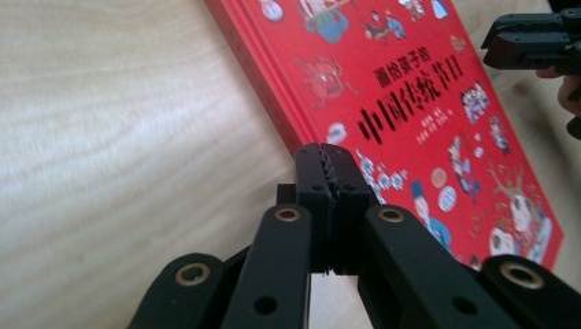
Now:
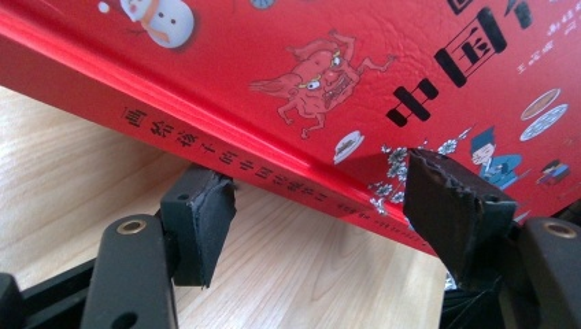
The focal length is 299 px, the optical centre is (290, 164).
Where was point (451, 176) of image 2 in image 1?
on the gripper
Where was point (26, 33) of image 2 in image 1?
out of view
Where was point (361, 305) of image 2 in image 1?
hidden
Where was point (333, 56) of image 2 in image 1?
moved
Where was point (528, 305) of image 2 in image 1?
on the gripper
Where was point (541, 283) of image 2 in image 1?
on the gripper
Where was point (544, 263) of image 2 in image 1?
on the gripper
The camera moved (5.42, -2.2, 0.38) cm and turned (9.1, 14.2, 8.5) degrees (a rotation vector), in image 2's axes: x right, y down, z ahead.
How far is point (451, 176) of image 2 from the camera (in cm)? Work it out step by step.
Match in image 1: it moves with the camera, so can't triangulate
Depth: about 8.3 cm
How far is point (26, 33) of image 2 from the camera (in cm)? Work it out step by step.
Match in image 1: out of view, so can't triangulate
Depth: about 5.8 cm
